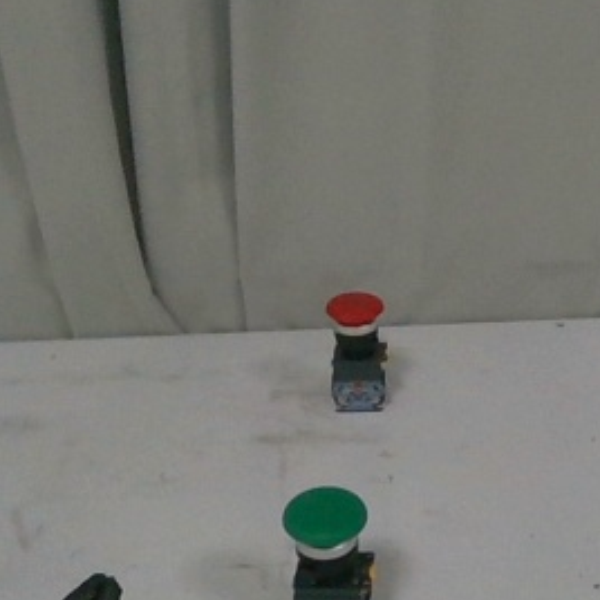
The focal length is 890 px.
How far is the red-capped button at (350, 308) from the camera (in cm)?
57.2
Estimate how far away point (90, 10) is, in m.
0.56
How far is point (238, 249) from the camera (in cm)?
66.2
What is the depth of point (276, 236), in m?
0.66
